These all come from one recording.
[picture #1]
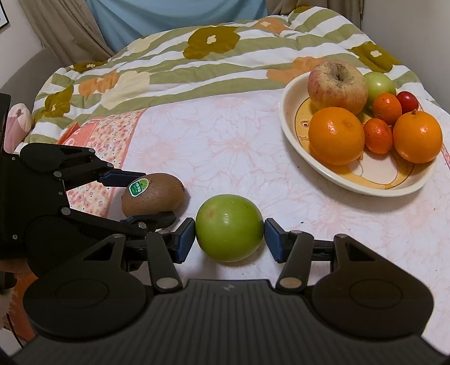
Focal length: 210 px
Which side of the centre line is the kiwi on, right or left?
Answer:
left
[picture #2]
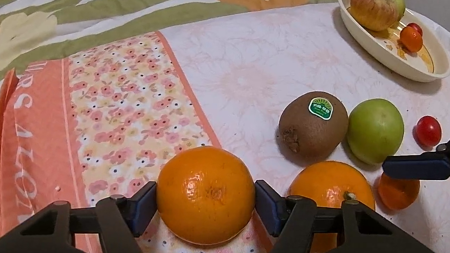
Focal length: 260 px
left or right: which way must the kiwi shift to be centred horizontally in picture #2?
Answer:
left
